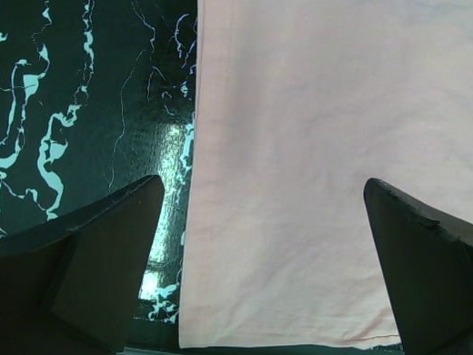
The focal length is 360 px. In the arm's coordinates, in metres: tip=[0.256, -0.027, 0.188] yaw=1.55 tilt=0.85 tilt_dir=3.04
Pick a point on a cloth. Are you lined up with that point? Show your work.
Cloth: pixel (367, 102)
Going straight down, the gripper lands at: (247, 158)
Offset right in the picture ≈ 0.112 m
Offset up in the picture ≈ 0.054 m
Picture right, in the arm's axes = (cos(yaw), sin(yaw)) = (cos(1.55), sin(1.55)) = (0.021, 1.000)
Picture up, in the arm's axes = (-sin(yaw), cos(yaw)) = (-1.000, 0.021)
Move = offset right * picture right + offset up * picture up = 0.112 * (0.021, 1.000) + 0.054 * (-1.000, 0.021) = (-0.052, 0.113) m
Goal = tip + move = (0.256, -0.027) + (-0.052, 0.113) = (0.204, 0.086) m
Distance to move = sqrt((-0.052)^2 + 0.113^2) = 0.124 m
Lined up (within 0.02 m)? 0.124 >= 0.02, so no
